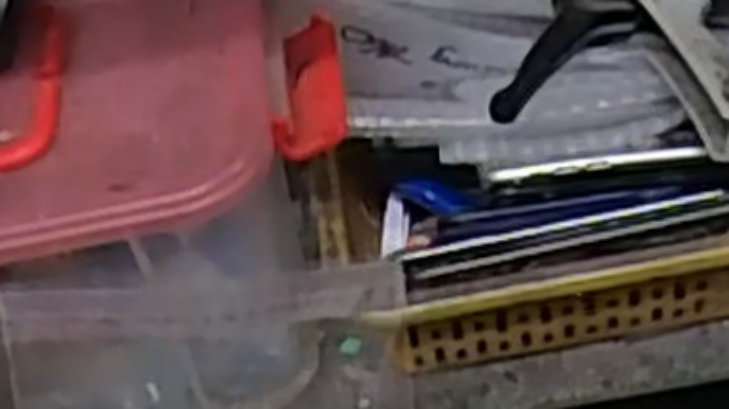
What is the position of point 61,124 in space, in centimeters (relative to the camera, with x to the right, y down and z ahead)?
(-12.6, -3.3, 57.9)

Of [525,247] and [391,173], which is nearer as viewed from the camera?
[525,247]

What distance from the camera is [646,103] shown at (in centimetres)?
61.8

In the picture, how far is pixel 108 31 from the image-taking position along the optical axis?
0.616 metres

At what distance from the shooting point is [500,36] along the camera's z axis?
0.635 meters

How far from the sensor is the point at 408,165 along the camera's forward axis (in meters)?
0.672

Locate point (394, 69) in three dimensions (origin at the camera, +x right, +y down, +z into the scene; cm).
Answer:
(1.4, -6.5, 66.7)

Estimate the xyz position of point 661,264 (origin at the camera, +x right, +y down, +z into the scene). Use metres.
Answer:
(0.122, 0.024, 0.582)

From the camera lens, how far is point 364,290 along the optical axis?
337 millimetres

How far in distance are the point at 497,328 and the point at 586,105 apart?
106 mm

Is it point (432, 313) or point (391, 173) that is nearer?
point (432, 313)

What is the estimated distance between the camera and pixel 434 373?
63.6 centimetres

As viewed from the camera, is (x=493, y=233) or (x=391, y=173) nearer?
(x=493, y=233)

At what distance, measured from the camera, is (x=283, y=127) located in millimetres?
580

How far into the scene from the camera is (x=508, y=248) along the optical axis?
59.2cm

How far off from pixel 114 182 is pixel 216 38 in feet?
0.307

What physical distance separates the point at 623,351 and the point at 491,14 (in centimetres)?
16.4

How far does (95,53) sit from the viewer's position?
60.8cm

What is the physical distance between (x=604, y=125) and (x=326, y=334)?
162 millimetres

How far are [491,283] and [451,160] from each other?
3.03 inches

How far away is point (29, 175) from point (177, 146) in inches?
2.41
